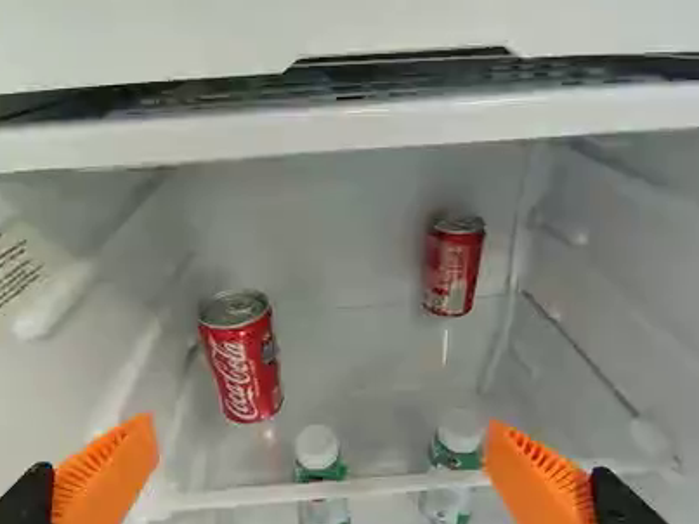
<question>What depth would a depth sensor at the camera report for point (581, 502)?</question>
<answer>about 12.1 centimetres</answer>
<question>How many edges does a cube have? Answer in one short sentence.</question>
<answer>A cube has twelve edges.</answer>
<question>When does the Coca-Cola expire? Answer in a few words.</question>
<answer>Can't tell from the photo.</answer>
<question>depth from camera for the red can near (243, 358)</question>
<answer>about 29.9 centimetres</answer>
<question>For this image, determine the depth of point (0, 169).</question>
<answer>about 16.9 centimetres</answer>
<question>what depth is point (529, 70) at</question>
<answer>about 19.4 centimetres</answer>
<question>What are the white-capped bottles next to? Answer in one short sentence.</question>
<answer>The white-capped bottles are next to the white bar at the front of the shelf.</answer>
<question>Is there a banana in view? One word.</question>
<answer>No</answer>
